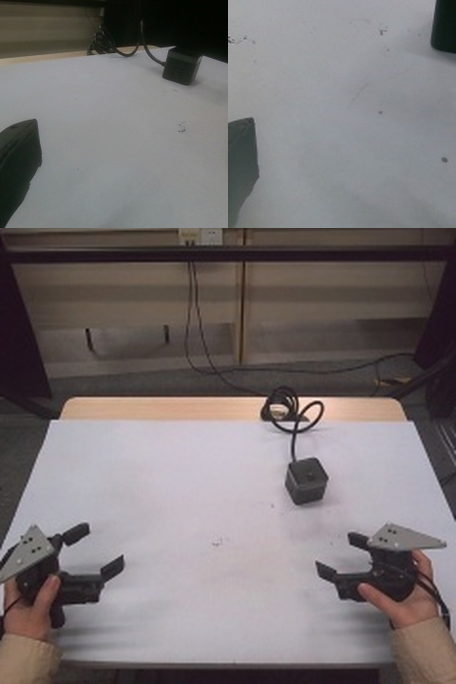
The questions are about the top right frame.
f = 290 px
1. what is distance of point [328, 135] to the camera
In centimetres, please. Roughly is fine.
About 16 cm.
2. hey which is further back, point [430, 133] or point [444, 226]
Point [430, 133].
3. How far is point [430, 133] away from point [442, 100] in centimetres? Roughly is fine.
About 3 cm.
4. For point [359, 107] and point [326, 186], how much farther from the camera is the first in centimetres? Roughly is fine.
About 3 cm.
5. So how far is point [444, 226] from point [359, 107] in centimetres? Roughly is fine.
About 8 cm.
